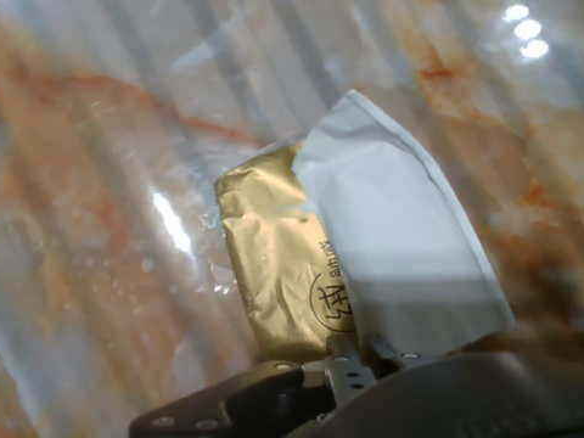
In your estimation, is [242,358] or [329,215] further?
[242,358]

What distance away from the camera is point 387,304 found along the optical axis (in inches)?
9.98

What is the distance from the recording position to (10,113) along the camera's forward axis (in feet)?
1.04

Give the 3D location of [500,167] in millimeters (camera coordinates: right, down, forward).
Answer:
(123, -31, 333)

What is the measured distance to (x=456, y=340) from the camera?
250 mm

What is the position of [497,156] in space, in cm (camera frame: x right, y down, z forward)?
(12.1, -3.7, 33.3)

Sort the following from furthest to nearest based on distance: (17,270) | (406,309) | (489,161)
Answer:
(489,161) → (17,270) → (406,309)

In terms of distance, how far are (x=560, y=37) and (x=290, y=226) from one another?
0.21 meters

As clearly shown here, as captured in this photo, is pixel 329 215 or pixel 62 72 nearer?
pixel 329 215

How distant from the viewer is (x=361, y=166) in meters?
0.26

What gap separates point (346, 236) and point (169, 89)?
0.14m

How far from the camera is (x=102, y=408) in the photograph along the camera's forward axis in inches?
12.20

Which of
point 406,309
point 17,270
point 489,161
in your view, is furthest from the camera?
point 489,161

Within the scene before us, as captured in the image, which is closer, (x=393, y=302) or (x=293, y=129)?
(x=393, y=302)

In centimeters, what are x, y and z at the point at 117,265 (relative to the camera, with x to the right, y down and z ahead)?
(-10.1, 2.7, 31.5)

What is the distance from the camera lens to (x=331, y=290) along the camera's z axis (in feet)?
0.88

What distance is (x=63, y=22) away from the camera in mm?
322

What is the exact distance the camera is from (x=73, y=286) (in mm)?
313

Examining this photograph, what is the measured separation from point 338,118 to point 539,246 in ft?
0.53

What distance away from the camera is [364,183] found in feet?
0.85

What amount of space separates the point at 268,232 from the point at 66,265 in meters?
0.13

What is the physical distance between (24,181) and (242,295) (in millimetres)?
149

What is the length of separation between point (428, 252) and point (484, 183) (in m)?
0.10
